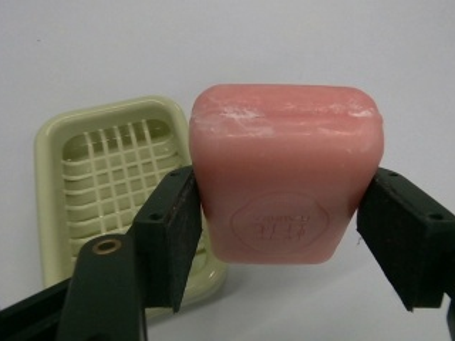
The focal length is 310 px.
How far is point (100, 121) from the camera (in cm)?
18.6
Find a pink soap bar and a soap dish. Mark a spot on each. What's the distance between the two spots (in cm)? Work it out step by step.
Pink soap bar: at (286, 139), depth ≈ 7.6 cm
Soap dish: at (110, 147), depth ≈ 19.1 cm
Offset in the image plane ≈ 9.5 cm
Depth offset = 19.1 - 7.6 = 11.5 cm
Straight-line distance = √(offset in the image plane² + depth offset²) = √(9.5² + 11.5²) = 14.9 cm
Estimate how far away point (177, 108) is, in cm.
19.0
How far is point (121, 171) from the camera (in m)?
0.184
